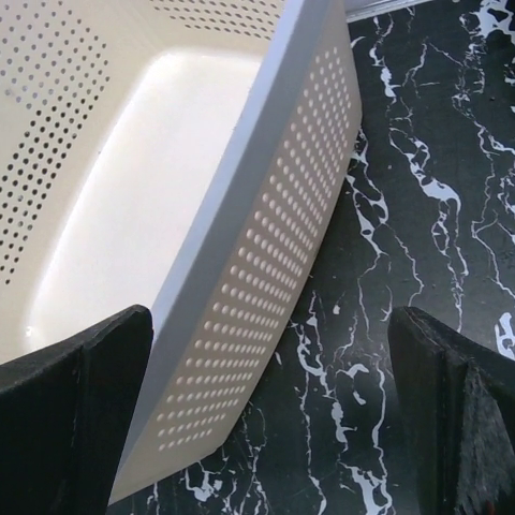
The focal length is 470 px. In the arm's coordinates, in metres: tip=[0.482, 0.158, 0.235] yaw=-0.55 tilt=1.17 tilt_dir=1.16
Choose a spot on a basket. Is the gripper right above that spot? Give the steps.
Basket: pixel (108, 174)
Where the gripper would land: (368, 359)
Offset right in the image ≈ -0.236 m
Offset up in the image ≈ 0.178 m
Image right, in the arm's axes = (cos(yaw), sin(yaw)) = (cos(-0.55), sin(-0.55)) = (0.853, -0.523)
Image up, in the arm's axes = (-sin(yaw), cos(yaw)) = (0.523, 0.853)
Move = offset right × image right + offset up × image up = -0.236 × (0.853, -0.523) + 0.178 × (0.523, 0.853) = (-0.108, 0.275) m
Target = tip + move = (0.482, 0.158) + (-0.108, 0.275) = (0.374, 0.433) m
Length of the move = √((-0.108)² + 0.275²) = 0.295 m
Lined up (within 0.02 m)? 0.295 ≥ 0.02, so no
